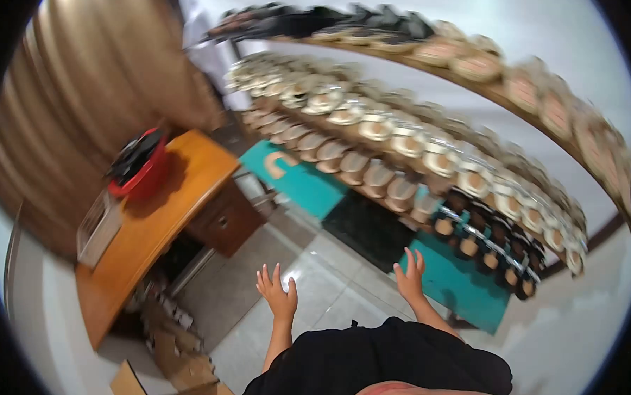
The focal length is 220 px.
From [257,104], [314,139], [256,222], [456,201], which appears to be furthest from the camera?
[256,222]

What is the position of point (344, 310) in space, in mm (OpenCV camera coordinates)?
(179, 716, 1227)

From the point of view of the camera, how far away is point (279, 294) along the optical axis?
473 millimetres

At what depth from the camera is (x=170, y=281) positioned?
1306 mm

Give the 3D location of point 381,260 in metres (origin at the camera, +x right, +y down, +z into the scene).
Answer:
(0.274, 0.263, 0.850)

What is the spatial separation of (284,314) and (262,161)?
887mm

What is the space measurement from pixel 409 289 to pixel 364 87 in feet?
1.938

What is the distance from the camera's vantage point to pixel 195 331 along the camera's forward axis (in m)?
1.199

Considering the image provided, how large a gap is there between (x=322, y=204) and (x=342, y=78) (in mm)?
531

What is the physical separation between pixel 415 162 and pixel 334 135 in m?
0.305

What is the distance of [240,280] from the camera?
1.498m

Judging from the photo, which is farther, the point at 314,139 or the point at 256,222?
the point at 256,222

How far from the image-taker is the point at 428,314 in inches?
16.75

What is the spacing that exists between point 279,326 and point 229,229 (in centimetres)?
98.7

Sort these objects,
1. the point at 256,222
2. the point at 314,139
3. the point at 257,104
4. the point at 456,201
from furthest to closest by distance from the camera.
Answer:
1. the point at 256,222
2. the point at 257,104
3. the point at 314,139
4. the point at 456,201

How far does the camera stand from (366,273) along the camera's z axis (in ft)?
4.143

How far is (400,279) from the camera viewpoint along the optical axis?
0.468 metres

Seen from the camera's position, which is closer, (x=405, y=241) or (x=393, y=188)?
(x=393, y=188)

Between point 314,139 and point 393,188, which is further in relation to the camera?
point 314,139

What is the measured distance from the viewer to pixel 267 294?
49.1 cm

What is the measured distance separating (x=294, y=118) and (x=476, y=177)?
26.41 inches

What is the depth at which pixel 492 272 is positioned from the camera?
47.8cm

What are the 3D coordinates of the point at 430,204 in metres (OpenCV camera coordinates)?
(0.352, 0.022, 0.599)
